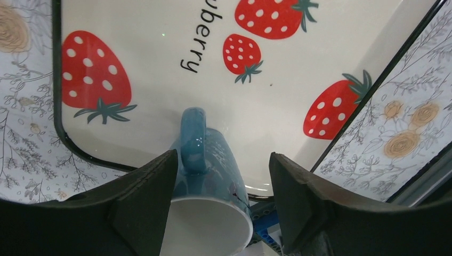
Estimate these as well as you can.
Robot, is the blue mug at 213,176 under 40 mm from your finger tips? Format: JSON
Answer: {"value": true}
